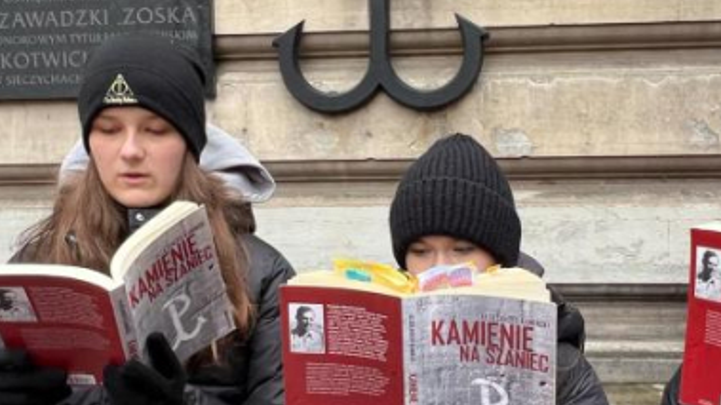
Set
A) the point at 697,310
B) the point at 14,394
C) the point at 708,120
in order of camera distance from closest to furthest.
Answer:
the point at 697,310, the point at 14,394, the point at 708,120

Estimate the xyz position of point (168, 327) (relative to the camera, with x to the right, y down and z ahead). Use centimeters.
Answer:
(-33, 22, 153)

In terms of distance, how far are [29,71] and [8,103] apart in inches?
6.6

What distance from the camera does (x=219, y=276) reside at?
1649 mm

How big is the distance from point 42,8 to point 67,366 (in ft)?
7.65

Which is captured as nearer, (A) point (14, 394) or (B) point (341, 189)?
(A) point (14, 394)

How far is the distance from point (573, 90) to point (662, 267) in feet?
2.41

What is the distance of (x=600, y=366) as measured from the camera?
3221 mm

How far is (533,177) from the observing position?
10.9ft

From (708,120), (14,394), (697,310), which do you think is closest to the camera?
(697,310)

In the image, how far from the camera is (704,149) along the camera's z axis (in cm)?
318

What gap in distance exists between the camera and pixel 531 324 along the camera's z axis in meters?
1.28

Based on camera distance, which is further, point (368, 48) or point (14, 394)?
point (368, 48)

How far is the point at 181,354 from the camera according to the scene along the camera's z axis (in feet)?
5.18

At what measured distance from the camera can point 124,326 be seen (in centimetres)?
139

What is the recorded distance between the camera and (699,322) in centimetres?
126

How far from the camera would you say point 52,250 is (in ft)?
6.01

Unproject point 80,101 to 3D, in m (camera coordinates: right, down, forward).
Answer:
(-0.58, -0.21, 1.90)

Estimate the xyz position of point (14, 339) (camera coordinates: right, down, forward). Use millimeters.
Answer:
(-571, 229, 1503)

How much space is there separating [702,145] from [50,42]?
2.48 m

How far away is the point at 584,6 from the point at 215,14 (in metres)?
1.37

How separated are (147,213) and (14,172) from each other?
206cm

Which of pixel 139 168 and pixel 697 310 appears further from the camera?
pixel 139 168
